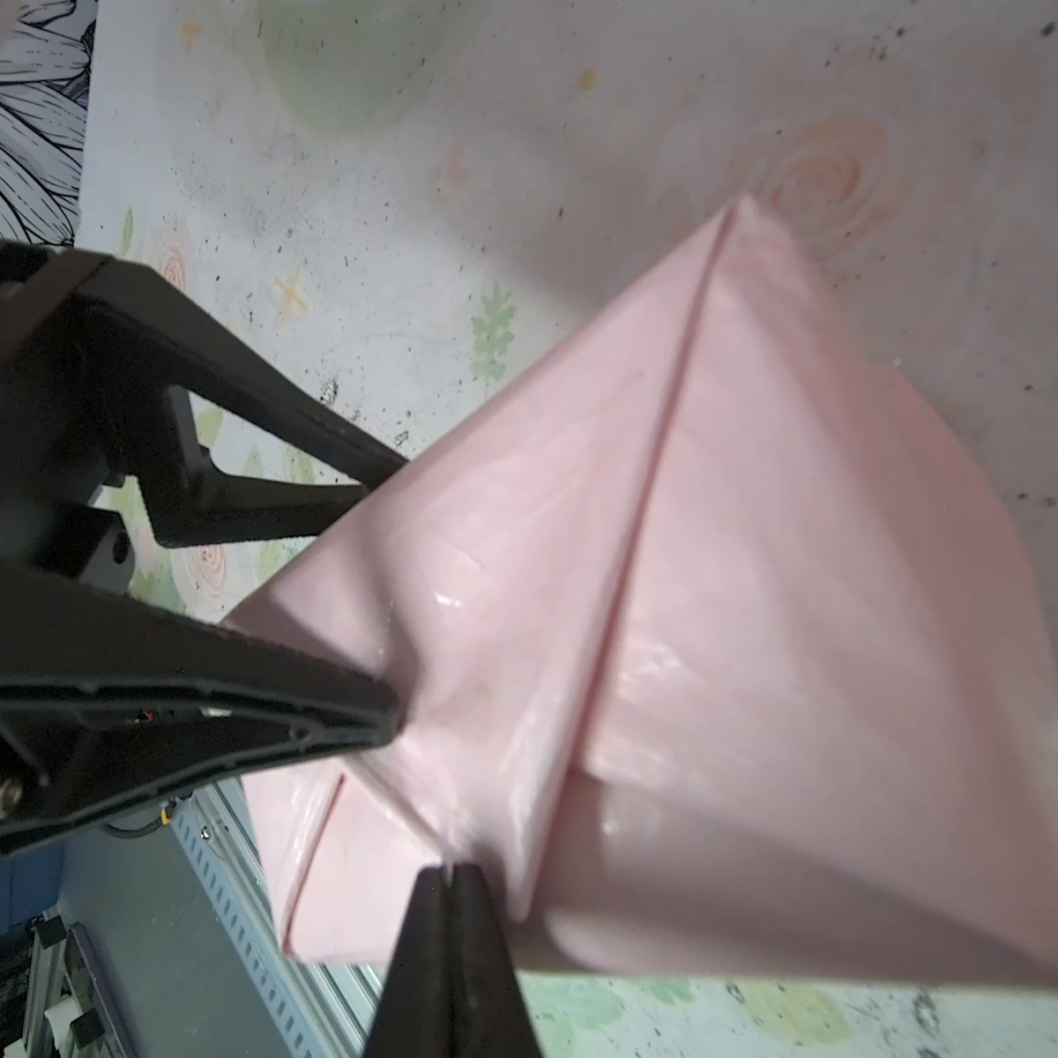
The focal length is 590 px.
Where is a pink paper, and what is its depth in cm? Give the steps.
Pixel: (685, 592)
Edges: (659, 972), (674, 251)
Span in pixels = √((674 - 659)² + (972 - 251)²) = 721 px
Real span ≈ 8.1 cm
Depth = focal length · real span / span in pixels = 590 · 8.1 / 721 = 6.6 cm
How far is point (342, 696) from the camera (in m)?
0.10
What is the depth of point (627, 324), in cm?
7.0
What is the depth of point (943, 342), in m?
0.15
